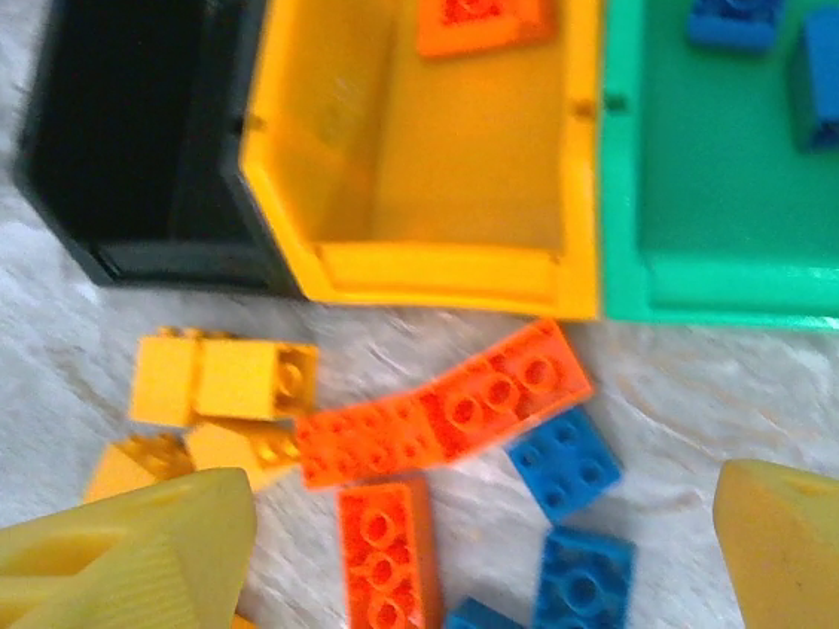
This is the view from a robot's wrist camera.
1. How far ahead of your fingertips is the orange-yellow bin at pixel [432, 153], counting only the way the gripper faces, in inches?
approx. 7.7 in
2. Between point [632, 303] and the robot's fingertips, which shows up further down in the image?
the robot's fingertips
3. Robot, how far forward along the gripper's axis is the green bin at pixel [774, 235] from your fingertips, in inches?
approx. 5.2 in
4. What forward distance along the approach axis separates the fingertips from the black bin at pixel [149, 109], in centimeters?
approx. 23.2 cm
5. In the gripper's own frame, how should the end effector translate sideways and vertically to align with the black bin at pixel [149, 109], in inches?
6.6 in to the left, 0.9 in up
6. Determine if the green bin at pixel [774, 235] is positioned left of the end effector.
no
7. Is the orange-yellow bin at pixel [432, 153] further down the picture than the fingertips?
no
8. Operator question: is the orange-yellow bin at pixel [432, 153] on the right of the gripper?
no
